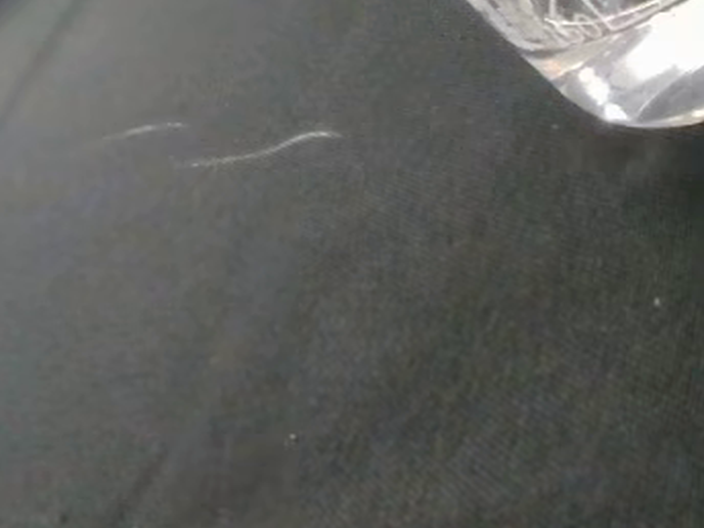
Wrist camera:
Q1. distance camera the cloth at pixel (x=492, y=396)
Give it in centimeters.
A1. Its depth is about 14.9cm.

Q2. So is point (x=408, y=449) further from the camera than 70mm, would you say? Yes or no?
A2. yes

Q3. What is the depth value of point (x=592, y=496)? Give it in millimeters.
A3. Roughly 127mm.

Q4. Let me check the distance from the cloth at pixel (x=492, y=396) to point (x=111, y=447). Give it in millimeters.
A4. Close to 96mm.

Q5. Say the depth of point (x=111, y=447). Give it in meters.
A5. Looks like 0.224m.

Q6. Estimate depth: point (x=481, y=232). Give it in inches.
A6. It's roughly 6.8in from the lens.

